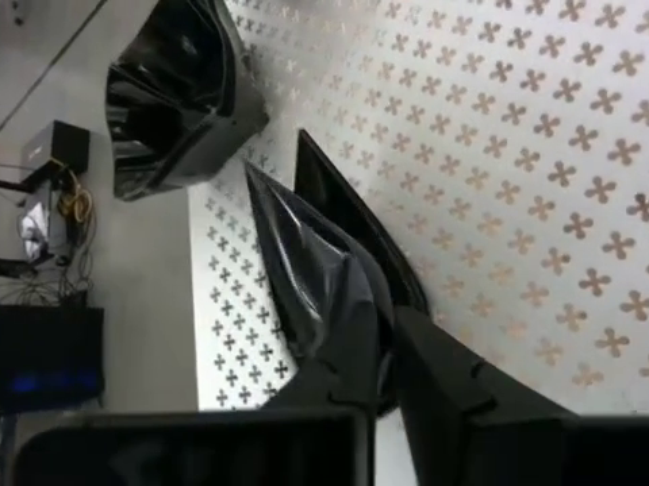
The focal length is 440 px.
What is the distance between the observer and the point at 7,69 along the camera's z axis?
13.439 ft

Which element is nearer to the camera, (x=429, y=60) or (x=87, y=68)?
(x=429, y=60)

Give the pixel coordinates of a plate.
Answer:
(318, 263)

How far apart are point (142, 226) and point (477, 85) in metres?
2.29

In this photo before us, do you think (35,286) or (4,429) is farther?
(35,286)

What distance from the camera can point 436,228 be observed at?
145mm

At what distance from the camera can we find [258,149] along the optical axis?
21.2cm

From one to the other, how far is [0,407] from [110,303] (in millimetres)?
622

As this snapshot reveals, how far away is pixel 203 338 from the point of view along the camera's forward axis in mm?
218

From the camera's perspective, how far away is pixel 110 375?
222.2cm

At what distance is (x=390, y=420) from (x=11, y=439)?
281.9cm

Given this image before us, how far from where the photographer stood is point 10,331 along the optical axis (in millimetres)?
2054

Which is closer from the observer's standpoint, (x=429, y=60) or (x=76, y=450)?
(x=76, y=450)

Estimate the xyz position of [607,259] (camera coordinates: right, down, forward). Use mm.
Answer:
(75, 4, 111)

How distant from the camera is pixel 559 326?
0.12m

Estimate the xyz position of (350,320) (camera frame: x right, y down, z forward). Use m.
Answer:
(0.006, 0.017, 0.093)

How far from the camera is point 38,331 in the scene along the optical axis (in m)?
2.13

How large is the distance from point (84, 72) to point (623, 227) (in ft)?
11.52
